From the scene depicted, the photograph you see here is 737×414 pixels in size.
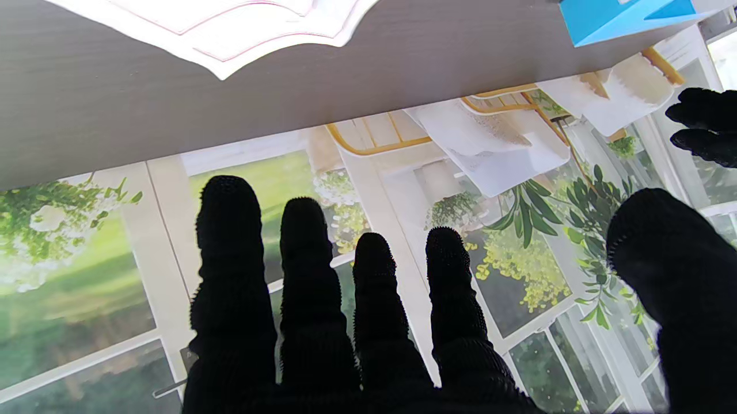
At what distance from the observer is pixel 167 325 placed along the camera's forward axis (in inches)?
15.39

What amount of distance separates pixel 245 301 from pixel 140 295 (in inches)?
15.85

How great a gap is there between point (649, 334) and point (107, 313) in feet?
2.890

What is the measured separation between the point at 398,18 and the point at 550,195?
1.574 ft

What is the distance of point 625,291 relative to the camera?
1.969 feet

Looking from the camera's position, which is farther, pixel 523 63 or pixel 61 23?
pixel 523 63

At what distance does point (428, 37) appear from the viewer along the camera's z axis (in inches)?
13.84

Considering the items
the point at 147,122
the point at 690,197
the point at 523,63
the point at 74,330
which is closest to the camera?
the point at 147,122

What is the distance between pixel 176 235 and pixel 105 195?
0.100 m

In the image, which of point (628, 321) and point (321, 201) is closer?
point (321, 201)

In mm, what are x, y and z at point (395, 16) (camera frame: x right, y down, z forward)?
(18, -173, 289)

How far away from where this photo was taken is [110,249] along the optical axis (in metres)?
0.389

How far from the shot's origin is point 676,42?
81.4 cm

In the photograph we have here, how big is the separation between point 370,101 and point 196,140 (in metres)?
0.252

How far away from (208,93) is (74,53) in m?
0.110

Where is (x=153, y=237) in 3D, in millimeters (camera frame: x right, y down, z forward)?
(-288, 44, 404)

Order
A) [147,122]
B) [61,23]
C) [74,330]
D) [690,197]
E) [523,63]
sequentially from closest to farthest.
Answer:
1. [61,23]
2. [147,122]
3. [74,330]
4. [523,63]
5. [690,197]

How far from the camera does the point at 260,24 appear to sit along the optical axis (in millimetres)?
227

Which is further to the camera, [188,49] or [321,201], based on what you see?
[321,201]

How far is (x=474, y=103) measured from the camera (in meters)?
0.645

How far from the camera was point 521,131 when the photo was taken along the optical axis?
2.155 feet

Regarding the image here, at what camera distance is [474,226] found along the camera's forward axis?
54.1cm

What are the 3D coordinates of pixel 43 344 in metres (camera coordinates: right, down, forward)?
(-0.387, 0.164, 0.358)
